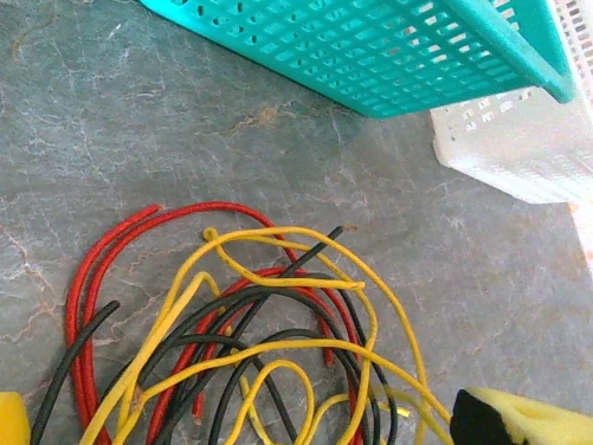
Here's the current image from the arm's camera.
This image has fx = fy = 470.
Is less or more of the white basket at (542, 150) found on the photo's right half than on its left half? more
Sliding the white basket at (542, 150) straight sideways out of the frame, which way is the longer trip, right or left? left
